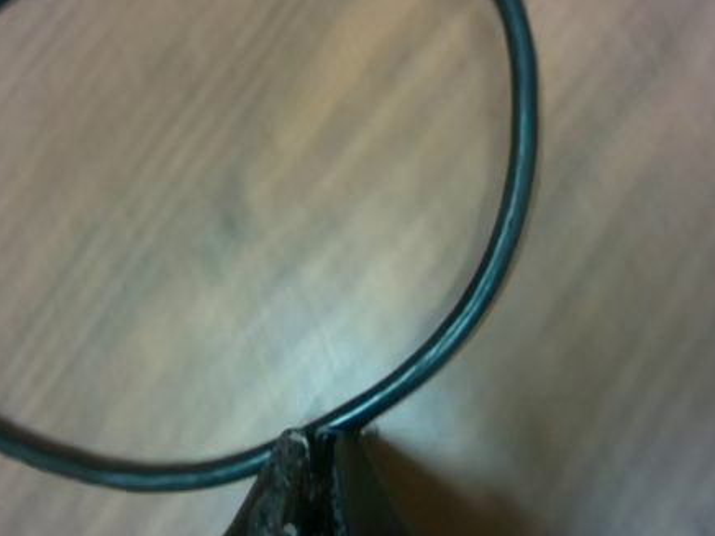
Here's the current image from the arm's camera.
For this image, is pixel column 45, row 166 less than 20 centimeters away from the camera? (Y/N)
Y
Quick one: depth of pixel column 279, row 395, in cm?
10.0 centimeters
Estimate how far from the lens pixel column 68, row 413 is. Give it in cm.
10.8 centimeters
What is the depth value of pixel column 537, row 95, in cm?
10.4 centimeters
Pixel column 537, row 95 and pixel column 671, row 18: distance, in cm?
2.8 centimeters
